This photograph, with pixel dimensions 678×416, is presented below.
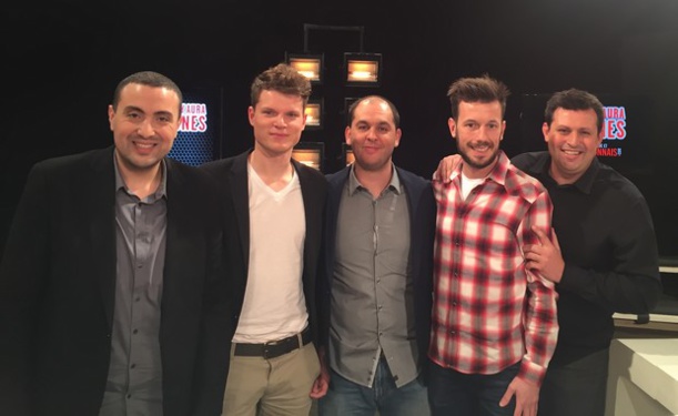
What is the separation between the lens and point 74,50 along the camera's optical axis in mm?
5227

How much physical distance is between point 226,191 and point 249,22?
4.11 metres

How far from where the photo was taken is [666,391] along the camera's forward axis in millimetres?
1771

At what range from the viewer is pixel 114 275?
1478mm

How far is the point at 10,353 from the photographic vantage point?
4.59 feet

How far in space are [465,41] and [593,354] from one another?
168 inches

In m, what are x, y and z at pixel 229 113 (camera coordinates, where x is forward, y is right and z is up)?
(5.41, -1.21, 1.04)

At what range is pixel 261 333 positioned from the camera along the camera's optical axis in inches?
70.5

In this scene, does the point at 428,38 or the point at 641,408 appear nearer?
the point at 641,408

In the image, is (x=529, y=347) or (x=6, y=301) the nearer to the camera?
(x=6, y=301)

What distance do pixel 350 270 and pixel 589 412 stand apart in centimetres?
106

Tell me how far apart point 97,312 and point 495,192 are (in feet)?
4.57

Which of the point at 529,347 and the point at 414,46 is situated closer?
the point at 529,347

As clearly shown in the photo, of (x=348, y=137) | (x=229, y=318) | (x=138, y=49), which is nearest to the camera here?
(x=229, y=318)

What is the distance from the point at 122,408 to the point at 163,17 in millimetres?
4806

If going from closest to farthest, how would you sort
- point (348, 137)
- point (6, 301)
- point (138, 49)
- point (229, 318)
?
1. point (6, 301)
2. point (229, 318)
3. point (348, 137)
4. point (138, 49)

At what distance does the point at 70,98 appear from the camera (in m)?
5.23

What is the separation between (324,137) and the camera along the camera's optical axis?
16.0ft

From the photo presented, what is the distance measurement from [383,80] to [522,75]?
152 centimetres

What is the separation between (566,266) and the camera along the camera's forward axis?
1827mm

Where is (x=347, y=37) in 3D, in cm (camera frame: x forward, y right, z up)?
(511, 9, 178)

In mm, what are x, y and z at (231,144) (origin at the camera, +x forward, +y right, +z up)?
(5453, -1196, 703)

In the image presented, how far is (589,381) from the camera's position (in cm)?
187
